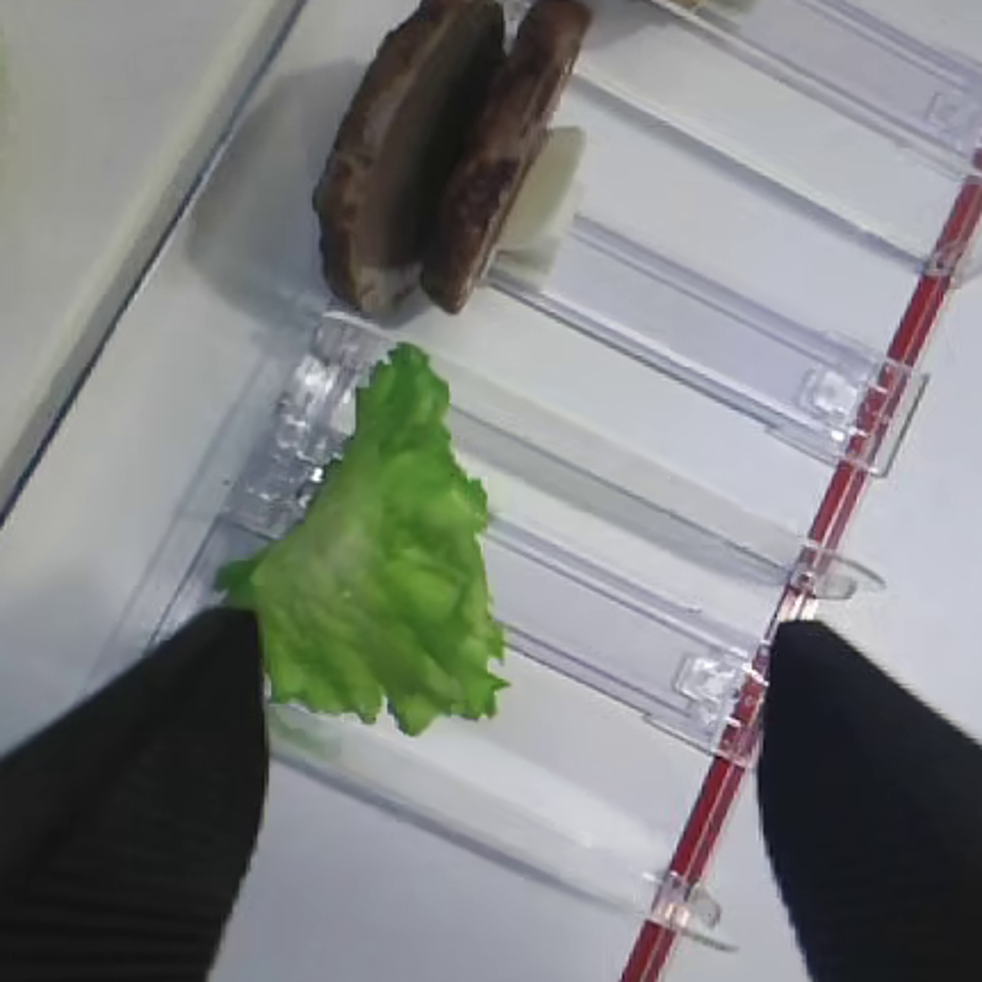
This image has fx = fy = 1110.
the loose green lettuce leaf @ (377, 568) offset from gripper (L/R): 3.6 cm left.
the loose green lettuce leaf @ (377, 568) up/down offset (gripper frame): 6.0 cm down.
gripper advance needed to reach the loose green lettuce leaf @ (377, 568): 13.5 cm.
